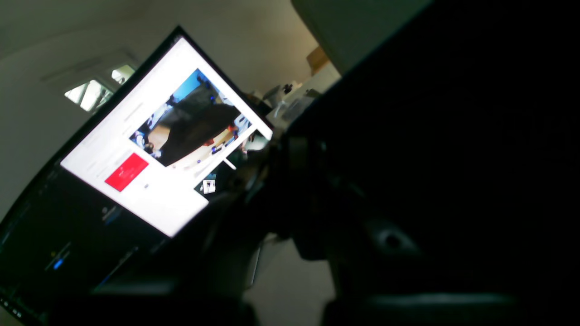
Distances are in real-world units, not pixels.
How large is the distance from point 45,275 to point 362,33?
0.943 m

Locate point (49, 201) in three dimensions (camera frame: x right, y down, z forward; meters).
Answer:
(-0.543, 0.079, 0.537)

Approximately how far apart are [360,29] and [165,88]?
0.457 metres

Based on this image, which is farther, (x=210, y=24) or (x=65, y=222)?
(x=210, y=24)

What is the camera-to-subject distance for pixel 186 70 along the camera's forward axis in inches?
20.64

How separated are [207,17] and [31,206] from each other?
2.478 metres

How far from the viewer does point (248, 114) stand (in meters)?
0.579

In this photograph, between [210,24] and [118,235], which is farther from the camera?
[210,24]

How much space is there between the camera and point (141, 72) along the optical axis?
0.514m

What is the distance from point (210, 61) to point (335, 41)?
288mm

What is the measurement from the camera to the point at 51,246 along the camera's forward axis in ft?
1.842

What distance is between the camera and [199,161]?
59.5 cm

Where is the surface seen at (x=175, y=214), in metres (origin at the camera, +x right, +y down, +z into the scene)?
(-0.300, 0.124, 0.617)

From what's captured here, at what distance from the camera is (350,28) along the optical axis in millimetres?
558

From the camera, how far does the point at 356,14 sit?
1.782 feet

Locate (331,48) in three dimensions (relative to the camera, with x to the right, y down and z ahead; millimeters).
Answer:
(85, -276, 576)

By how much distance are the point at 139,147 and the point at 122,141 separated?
0.036m

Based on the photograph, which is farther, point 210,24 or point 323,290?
point 210,24

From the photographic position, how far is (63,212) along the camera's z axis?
0.550m

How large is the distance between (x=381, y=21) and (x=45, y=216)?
0.873m

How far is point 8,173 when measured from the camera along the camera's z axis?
1.150 m
